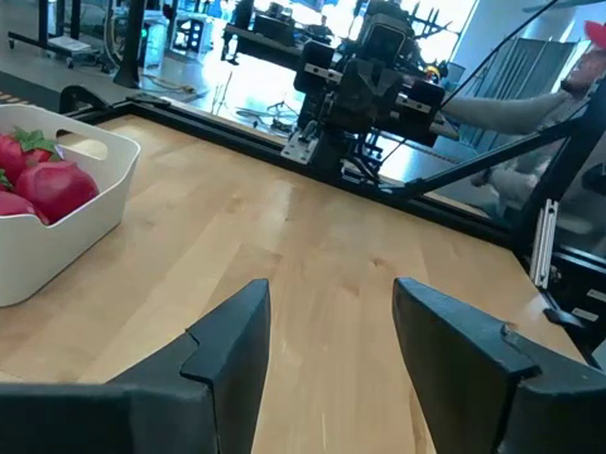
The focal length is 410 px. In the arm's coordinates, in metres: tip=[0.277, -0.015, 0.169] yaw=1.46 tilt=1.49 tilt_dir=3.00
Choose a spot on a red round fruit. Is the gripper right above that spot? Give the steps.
Red round fruit: at (56, 184)
Where the gripper would land: below the image
Gap right in the image: about -0.182 m
Gap up in the image: about 0.232 m
Image right, in the arm's axes = (cos(yaw), sin(yaw)) = (cos(1.46), sin(1.46)) = (0.111, 0.994)
Image up, in the arm's axes = (-sin(yaw), cos(yaw)) = (-0.994, 0.111)
Move = gap right * image right + gap up * image up = -0.182 * (0.111, 0.994) + 0.232 * (-0.994, 0.111) = (-0.251, -0.155) m
Target = tip + move = (0.277, -0.015) + (-0.251, -0.155) = (0.026, -0.170) m
Length of the move = sqrt((-0.251)^2 + (-0.155)^2) = 0.295 m
Lined up (within 0.02 m)? 0.295 >= 0.02, so no
